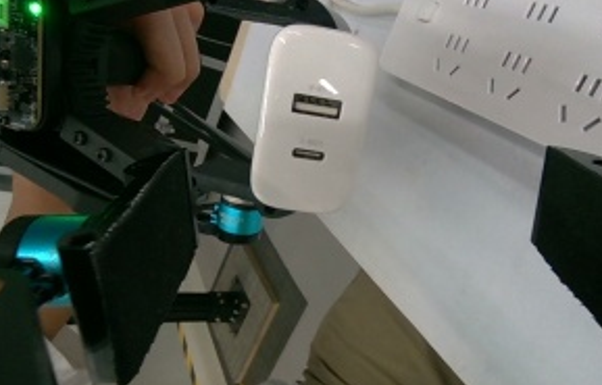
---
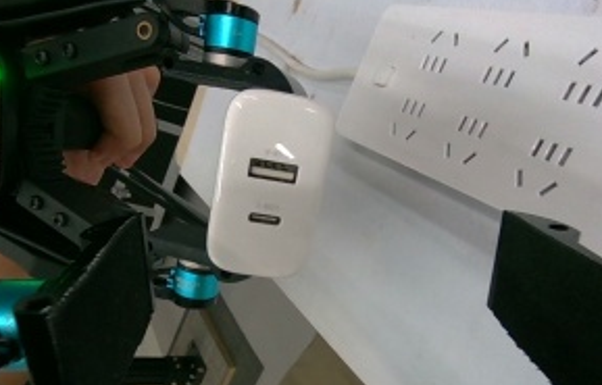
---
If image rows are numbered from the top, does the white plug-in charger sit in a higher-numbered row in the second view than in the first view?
yes
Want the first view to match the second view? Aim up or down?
up
